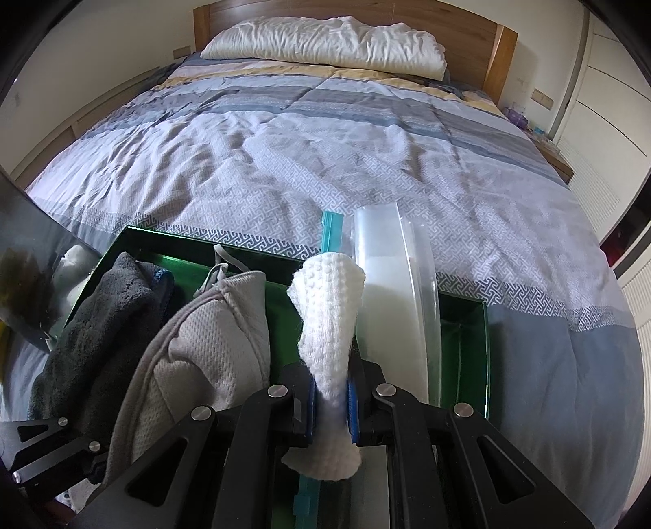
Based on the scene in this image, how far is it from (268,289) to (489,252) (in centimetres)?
20.3

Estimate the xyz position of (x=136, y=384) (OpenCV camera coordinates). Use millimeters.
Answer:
(-82, 44, 78)

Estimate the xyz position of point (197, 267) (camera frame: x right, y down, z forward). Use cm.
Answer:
(-10.8, -1.0, 19.0)

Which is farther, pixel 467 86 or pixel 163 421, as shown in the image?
pixel 467 86

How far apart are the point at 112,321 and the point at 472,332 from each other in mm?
229

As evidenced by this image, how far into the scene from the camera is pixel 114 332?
0.11m

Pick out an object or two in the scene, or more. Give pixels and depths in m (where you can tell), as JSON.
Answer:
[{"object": "glossy dark green rectangular tray", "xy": [483, 346], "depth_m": 0.134}, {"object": "rumpled white pillow", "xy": [325, 41]}, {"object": "white waffle-textured cloth", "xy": [329, 318], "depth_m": 0.099}, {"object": "crinkled quilt", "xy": [325, 162], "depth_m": 0.275}]

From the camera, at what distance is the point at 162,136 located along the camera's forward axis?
347 millimetres

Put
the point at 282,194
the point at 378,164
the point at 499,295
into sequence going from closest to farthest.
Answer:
the point at 499,295, the point at 282,194, the point at 378,164

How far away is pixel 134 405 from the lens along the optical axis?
0.248 ft

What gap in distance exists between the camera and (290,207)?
0.23 metres

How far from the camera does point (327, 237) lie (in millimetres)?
159

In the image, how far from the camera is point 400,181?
0.858 ft

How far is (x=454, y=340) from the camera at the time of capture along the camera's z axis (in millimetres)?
162

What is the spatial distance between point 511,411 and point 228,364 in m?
0.18

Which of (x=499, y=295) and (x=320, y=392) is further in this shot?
(x=499, y=295)

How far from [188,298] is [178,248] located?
0.04m

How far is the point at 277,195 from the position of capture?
0.780ft
